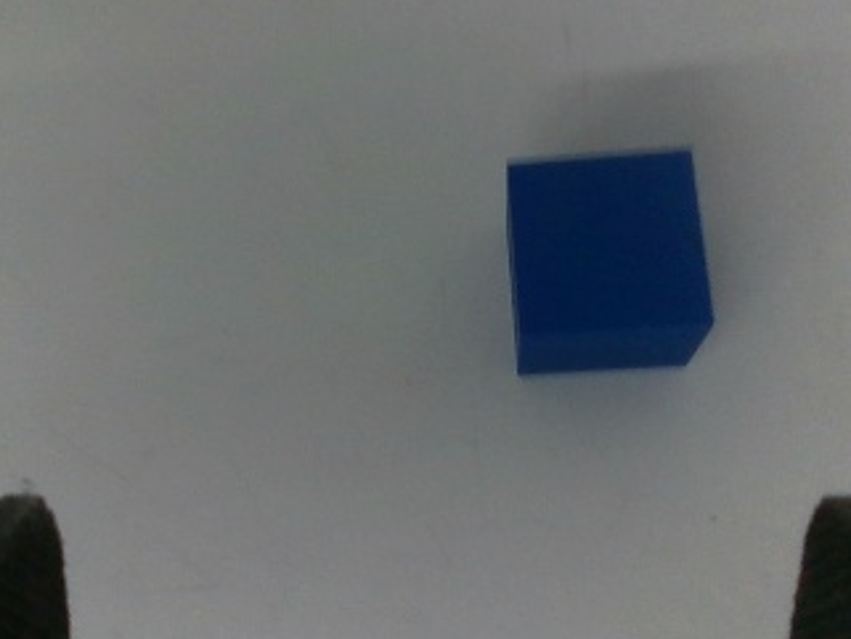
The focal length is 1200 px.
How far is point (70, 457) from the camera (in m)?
0.36
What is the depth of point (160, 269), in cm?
37.9
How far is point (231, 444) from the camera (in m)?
0.36
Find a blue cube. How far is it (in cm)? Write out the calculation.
Pixel: (608, 239)
Edges: (513, 269), (704, 256)
Size in pixels = sqrt((704 - 513)^2 + (269 - 256)^2) = 191 px
Real size: about 4.8 cm
Distance from the camera = focal length * real size / size in pixels = 1200 * 4.8 / 191 = 30.2 cm
